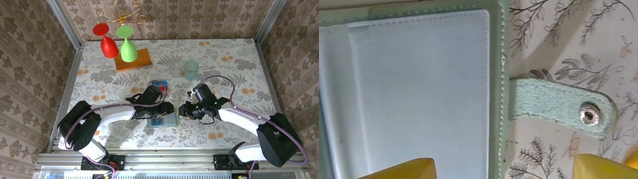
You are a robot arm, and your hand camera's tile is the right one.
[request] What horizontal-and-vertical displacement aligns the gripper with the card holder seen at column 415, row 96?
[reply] Jog 0.032m to the left and 0.010m up.
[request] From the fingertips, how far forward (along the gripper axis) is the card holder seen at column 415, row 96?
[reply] Roughly 0.026m.
